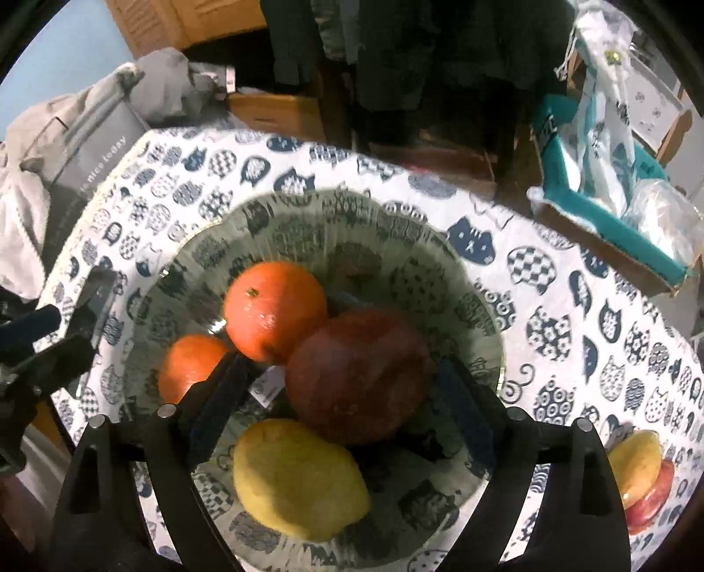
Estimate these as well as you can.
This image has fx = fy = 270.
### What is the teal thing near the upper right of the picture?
An open box with plastic bags

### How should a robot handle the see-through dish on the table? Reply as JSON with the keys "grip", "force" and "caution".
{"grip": "hold it by the rim or support it from below", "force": "gentle but steady", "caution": "it may be breakable, so keep it level and avoid knocking it or spilling what is inside"}

### Measure the lemon near (299,480) to the dark red apple near (359,374), straight line. (in cm) A rough figure will do. Spell it out.
six centimetres

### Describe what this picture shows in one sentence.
A black gripper reaches over a clear, scalloped bowl holding two orange fruits, a dark red fruit and a yellow fruit, on a table covered with a cat-patterned cloth.

### The dark red apple near (359,374) is less than 30 centimetres from camera, true?
yes

### Quick sanity check: the point at (126,257) more than 40 centimetres out from the camera?
no

### Order the point at (133,207) and the lemon near (299,480) by distance to the camera: which is closest?
the lemon near (299,480)

